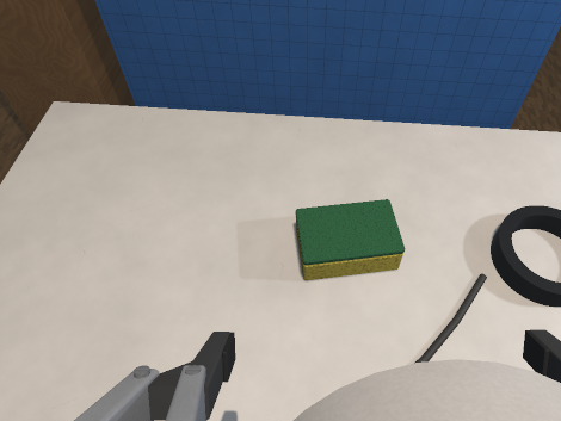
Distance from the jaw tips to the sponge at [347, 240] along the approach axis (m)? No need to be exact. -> That'd be 0.24 m.
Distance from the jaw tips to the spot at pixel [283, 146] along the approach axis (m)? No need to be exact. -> That'd be 0.37 m.
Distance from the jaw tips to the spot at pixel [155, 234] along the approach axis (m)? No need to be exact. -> That'd be 0.28 m.
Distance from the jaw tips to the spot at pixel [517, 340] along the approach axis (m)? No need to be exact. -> That'd be 0.20 m.
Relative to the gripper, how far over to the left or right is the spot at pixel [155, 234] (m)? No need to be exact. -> Just about 0.18 m to the left.
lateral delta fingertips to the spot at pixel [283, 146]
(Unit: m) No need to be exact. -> Approximately 0.06 m to the left.
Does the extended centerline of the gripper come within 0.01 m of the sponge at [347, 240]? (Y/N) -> N.
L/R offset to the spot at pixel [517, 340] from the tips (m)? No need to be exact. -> 0.15 m to the right, more or less.
